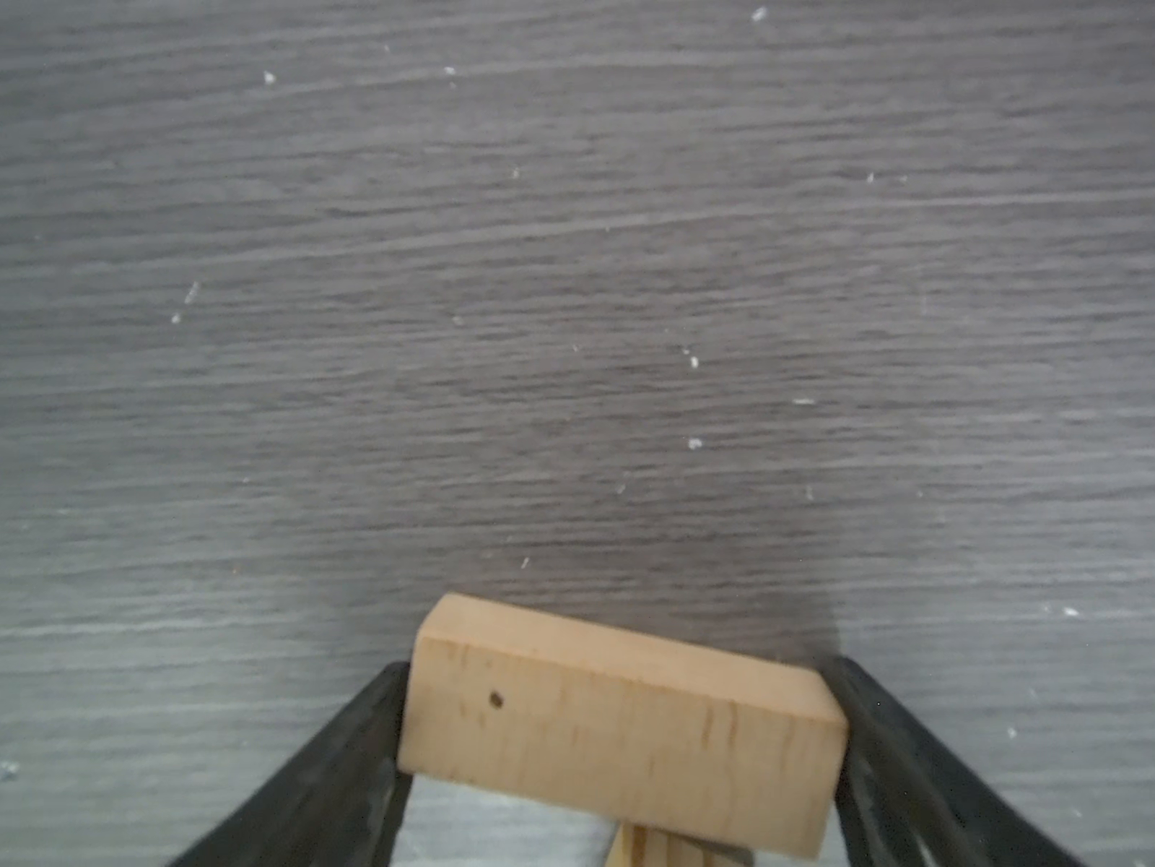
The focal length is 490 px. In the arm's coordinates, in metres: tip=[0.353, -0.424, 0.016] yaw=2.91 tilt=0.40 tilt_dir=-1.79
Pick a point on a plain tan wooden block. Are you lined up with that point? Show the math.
Plain tan wooden block: pixel (619, 724)
Spot straight below the gripper: (607, 697)
Offset right in the picture ≈ 0.003 m
Offset up in the picture ≈ 0.006 m (measured in the arm's xy plane; from this camera angle, the point appears below the landing spot)
Picture right, in the arm's axes = (cos(yaw), sin(yaw)) = (cos(2.91), sin(2.91)) = (-0.973, 0.230)
Picture up, in the arm's axes = (-sin(yaw), cos(yaw)) = (-0.230, -0.973)
Move = offset right * picture right + offset up * picture up = 0.003 * (-0.973, 0.230) + 0.006 * (-0.230, -0.973) = (-0.004, -0.005) m
Goal = tip + move = (0.353, -0.424) + (-0.004, -0.005) = (0.349, -0.429) m
Distance to move = sqrt((-0.004)^2 + (-0.005)^2) = 0.006 m
Lined up (within 0.02 m)? 0.006 < 0.02, so yes
